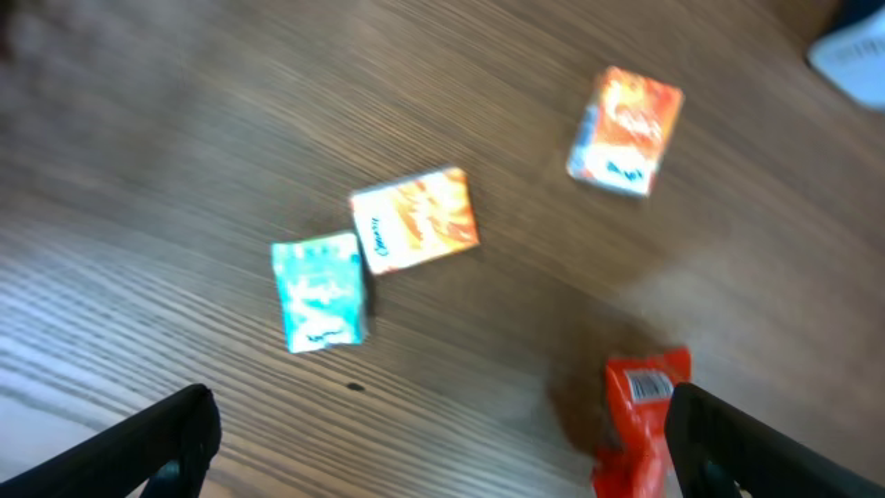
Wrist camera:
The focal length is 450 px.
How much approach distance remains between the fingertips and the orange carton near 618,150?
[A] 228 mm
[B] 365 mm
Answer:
[A]
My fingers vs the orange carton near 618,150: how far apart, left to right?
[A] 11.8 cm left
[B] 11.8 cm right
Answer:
[B]
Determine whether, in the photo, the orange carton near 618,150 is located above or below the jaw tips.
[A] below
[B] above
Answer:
[B]
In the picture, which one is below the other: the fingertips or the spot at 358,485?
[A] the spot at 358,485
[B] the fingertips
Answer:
[A]
